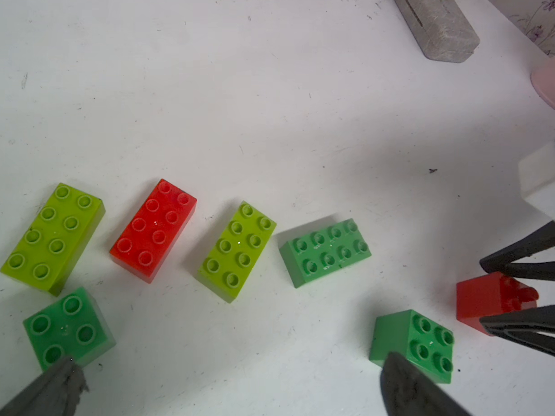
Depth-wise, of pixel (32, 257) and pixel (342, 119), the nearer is pixel (32, 257).
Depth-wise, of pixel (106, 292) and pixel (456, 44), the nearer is pixel (106, 292).
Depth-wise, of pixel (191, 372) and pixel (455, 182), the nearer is pixel (191, 372).
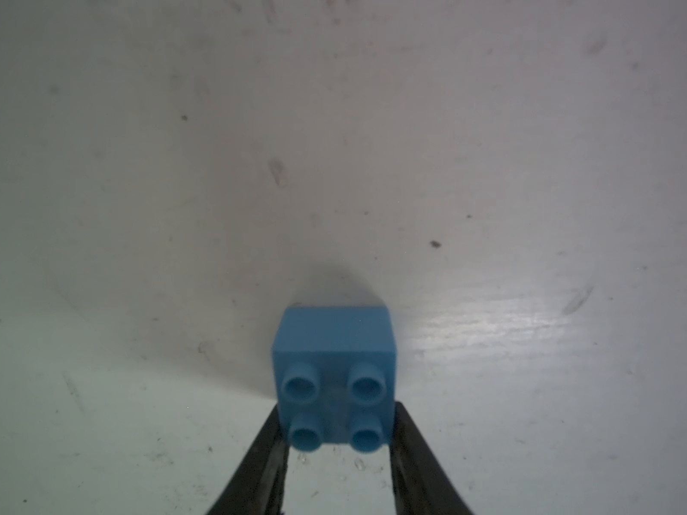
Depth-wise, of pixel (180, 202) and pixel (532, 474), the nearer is pixel (180, 202).
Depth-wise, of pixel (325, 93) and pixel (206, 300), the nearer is pixel (325, 93).
